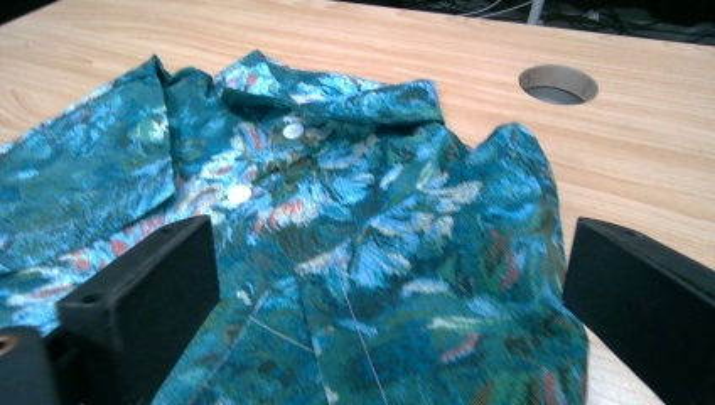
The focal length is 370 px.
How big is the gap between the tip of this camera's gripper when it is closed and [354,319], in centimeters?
5.1

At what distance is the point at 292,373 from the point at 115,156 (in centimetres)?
17.4

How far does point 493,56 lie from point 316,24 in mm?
163

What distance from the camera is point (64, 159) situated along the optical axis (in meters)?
0.215

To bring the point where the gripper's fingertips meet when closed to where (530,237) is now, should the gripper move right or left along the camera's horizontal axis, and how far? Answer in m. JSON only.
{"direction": "right", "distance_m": 0.052}

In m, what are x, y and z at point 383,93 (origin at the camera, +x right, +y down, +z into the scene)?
(0.017, -0.067, 0.226)

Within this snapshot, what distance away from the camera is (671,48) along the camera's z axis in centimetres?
26.7

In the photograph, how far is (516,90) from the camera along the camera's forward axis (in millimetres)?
247

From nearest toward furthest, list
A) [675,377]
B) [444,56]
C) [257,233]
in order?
[675,377], [257,233], [444,56]

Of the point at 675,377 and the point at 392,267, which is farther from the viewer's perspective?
the point at 392,267

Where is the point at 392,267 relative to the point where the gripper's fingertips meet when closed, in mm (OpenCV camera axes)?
(6, 20, 39)

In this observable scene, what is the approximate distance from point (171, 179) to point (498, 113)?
199 millimetres

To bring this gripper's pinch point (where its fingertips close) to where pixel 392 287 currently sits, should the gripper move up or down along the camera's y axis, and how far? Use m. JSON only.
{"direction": "down", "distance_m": 0.028}

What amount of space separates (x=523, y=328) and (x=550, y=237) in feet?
0.108

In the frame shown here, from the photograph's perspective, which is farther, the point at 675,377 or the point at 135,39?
the point at 135,39

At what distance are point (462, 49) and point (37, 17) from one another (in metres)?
0.458

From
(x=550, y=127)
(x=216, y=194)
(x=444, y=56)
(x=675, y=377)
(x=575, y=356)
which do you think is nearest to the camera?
(x=675, y=377)

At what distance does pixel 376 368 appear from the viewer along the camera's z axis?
128mm

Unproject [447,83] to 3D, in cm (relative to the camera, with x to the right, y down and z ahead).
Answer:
(6.4, -8.4, 25.9)

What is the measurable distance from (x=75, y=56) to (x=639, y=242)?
0.433 metres

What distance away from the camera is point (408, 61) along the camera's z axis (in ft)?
0.925

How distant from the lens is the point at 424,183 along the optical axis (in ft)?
0.622

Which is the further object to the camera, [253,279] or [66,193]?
[66,193]

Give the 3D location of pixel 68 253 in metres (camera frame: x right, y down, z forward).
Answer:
(-0.145, 0.026, 0.183)

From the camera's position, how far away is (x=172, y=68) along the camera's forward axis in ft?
0.997

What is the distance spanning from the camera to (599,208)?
17.9 cm

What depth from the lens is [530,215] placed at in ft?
0.423
